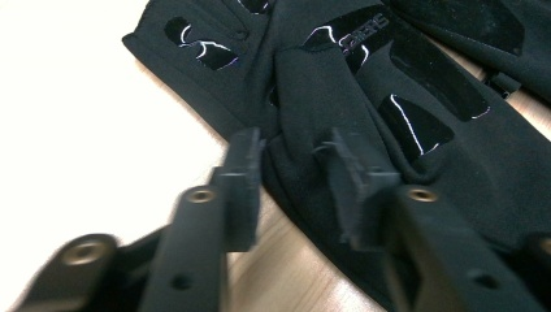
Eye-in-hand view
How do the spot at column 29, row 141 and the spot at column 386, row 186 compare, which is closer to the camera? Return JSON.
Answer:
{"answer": "spot at column 386, row 186"}
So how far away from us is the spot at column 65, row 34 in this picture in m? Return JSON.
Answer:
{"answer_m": 0.124}
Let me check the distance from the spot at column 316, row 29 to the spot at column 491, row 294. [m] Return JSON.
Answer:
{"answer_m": 0.107}
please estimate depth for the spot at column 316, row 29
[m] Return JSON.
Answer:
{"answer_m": 0.119}
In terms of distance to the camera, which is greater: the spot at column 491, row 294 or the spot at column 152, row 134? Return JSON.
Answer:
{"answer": "spot at column 152, row 134"}
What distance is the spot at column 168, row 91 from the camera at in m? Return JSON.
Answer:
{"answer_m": 0.108}
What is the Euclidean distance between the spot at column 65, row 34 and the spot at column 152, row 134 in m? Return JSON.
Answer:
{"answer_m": 0.063}
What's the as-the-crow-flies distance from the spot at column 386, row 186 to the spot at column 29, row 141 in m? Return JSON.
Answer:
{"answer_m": 0.129}
